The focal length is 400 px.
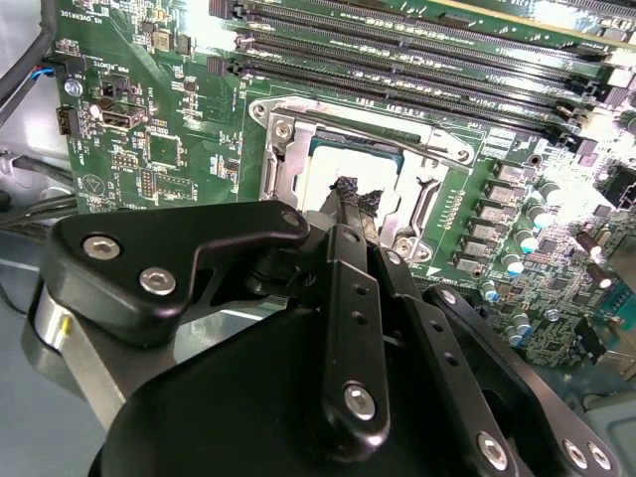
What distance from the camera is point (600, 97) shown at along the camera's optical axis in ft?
0.47

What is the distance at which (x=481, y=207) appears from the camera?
18.5cm

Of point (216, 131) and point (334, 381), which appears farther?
point (216, 131)

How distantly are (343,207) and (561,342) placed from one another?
6.92 inches

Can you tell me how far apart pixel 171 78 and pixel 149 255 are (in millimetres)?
127

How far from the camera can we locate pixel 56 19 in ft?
0.52

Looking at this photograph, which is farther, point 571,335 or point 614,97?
point 571,335

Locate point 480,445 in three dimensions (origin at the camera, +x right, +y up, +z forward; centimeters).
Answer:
(2.7, -3.4, 6.3)

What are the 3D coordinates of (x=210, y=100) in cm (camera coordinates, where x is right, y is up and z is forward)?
(-4.8, 6.1, 17.8)

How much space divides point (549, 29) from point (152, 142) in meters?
0.17

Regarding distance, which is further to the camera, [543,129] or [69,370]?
[543,129]

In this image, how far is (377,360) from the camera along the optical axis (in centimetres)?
7.2

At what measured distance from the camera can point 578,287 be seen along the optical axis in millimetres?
208

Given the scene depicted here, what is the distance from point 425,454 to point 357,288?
37 mm

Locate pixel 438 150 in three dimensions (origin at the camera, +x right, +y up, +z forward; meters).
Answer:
(0.055, 0.038, 0.175)

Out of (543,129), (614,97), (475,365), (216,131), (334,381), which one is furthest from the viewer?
(216,131)

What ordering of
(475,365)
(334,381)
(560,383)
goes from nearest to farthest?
(334,381) < (475,365) < (560,383)

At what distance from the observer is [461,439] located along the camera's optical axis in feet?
0.21

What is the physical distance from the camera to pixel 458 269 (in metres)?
0.20

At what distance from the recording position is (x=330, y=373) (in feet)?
0.21

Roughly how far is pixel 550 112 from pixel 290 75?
0.11 m

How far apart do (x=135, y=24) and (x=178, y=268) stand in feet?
0.46

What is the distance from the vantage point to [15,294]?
21.7 cm
